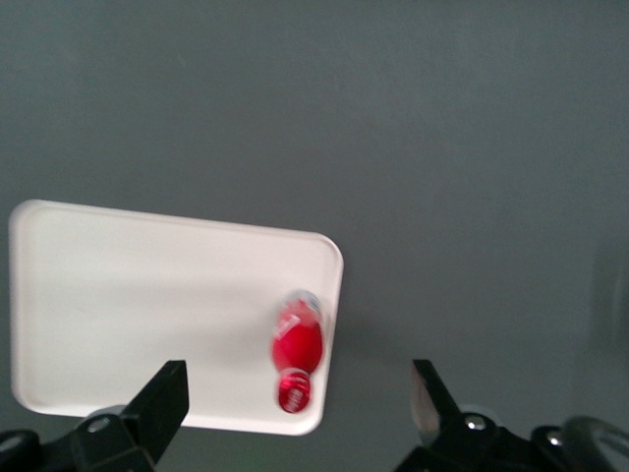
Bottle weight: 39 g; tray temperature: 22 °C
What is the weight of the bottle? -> The bottle weighs 39 g.
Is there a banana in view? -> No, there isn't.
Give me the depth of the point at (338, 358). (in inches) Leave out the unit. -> 18.7
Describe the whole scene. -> A white tray with rounded corners sits on a plain grey surface, and a small bottle with a red label and red cap lies near its right end. Two black gripper fingers reach in from the bottom edge, and the rest of the surface is mostly empty.
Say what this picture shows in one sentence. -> A small red bottle lies on a white rectangular tray on a grey surface, with black gripper parts at the bottom of the view.
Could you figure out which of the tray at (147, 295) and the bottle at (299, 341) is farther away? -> tray
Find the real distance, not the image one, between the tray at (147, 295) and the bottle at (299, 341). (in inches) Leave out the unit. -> 7.9
